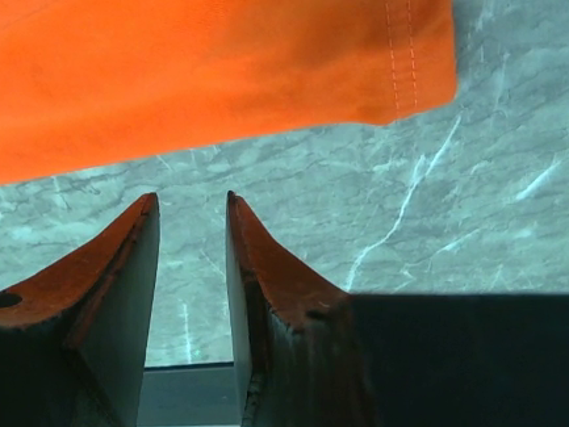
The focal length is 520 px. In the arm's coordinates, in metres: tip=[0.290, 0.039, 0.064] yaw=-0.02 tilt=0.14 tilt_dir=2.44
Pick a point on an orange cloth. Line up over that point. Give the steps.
Orange cloth: pixel (12, 5)
Spot straight below the gripper: (210, 100)
Error right in the image ≈ -0.059 m
Error up in the image ≈ 0.039 m
Image right, in the arm's axes = (cos(yaw), sin(yaw)) = (cos(-0.02), sin(-0.02)) = (1.000, -0.020)
Image up, in the arm's axes = (-sin(yaw), cos(yaw)) = (0.020, 1.000)
Move = error right × image right + error up × image up = -0.059 × (1.000, -0.020) + 0.039 × (0.020, 1.000) = (-0.058, 0.040) m
Target = tip + move = (0.290, 0.039) + (-0.058, 0.040) = (0.232, 0.079) m
Distance to move = √((-0.058)² + 0.040²) = 0.070 m
Lined up before the move (within 0.02 m)? 0.070 ≥ 0.02, so no
